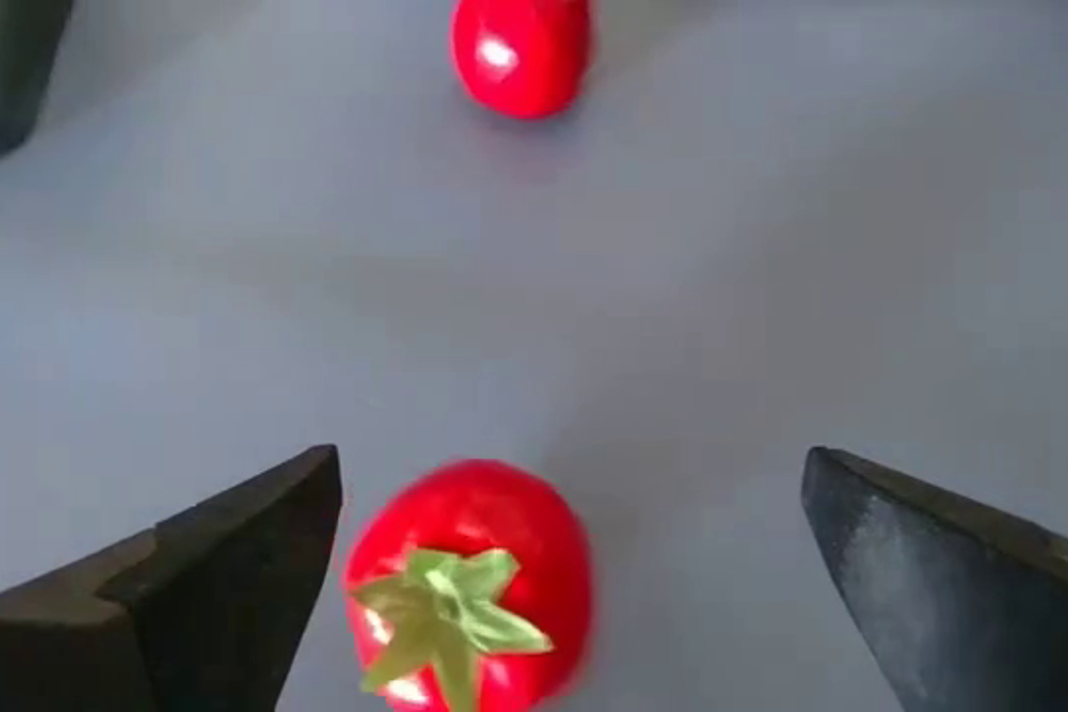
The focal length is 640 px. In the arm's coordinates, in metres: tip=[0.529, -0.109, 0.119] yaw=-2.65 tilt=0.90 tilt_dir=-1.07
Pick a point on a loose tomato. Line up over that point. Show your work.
Loose tomato: pixel (469, 582)
Spot straight below the gripper: (563, 573)
Offset right in the image ≈ -0.023 m
Offset up in the image ≈ -0.006 m
Image right, in the arm's axes = (cos(yaw), sin(yaw)) = (cos(-2.65), sin(-2.65)) = (-0.882, -0.472)
Image up, in the arm's axes = (-sin(yaw), cos(yaw)) = (0.472, -0.882)
Move = offset right × image right + offset up × image up = -0.023 × (-0.882, -0.472) + (-0.006) × (0.472, -0.882) = (0.017, 0.016) m
Target = tip + move = (0.529, -0.109) + (0.017, 0.016) = (0.546, -0.093) m
Length of the move = √(0.017² + 0.016²) = 0.023 m
Lined up before the move (within 0.02 m)? 0.023 ≥ 0.02, so no
